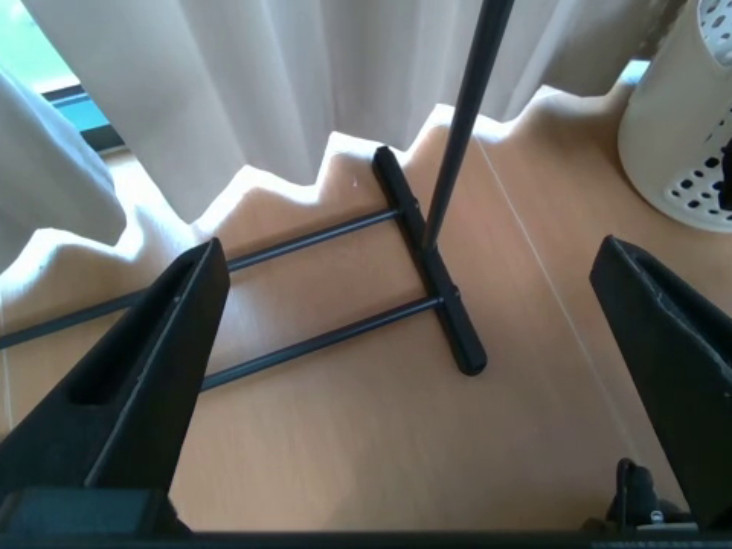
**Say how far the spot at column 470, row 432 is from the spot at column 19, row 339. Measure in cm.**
68.0

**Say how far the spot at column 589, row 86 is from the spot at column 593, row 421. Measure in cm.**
57.9

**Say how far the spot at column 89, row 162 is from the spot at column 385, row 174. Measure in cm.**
43.9

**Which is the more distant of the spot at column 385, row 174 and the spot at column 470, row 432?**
spot at column 385, row 174

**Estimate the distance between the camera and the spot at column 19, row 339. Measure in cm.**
75.1

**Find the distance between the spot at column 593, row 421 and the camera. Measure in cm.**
72.1

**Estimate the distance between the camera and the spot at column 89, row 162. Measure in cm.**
68.3

